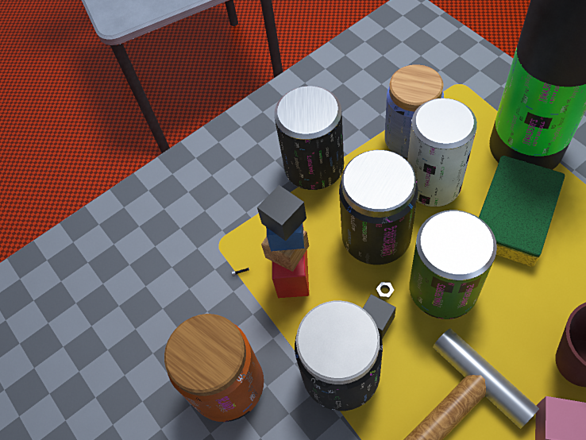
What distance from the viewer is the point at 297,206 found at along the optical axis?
56.4cm

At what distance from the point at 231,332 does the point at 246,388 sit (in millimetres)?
60

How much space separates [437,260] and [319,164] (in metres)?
0.195

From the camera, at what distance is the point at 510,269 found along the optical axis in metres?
0.676

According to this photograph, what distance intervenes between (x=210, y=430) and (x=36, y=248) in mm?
315

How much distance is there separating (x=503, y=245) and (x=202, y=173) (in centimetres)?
37.0

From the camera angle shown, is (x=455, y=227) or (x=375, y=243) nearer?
(x=455, y=227)

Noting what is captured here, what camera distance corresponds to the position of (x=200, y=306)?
0.690 meters

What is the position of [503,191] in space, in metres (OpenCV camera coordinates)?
(0.236, -0.032, 0.690)

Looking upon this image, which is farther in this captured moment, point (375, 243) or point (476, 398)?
point (375, 243)

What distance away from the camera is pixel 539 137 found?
669 millimetres

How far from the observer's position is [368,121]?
795 mm

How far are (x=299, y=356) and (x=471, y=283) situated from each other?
174mm

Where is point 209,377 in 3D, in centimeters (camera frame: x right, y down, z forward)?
(-7.2, 13.6, 53.5)

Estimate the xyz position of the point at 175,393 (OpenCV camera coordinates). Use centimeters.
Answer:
(-12.3, 18.1, 64.5)

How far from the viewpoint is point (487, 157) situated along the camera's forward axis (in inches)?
29.55

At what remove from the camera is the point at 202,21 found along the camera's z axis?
2069 millimetres

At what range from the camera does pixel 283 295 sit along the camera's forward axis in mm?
680

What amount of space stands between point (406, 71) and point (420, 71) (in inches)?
0.62

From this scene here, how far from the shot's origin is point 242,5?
2.088m
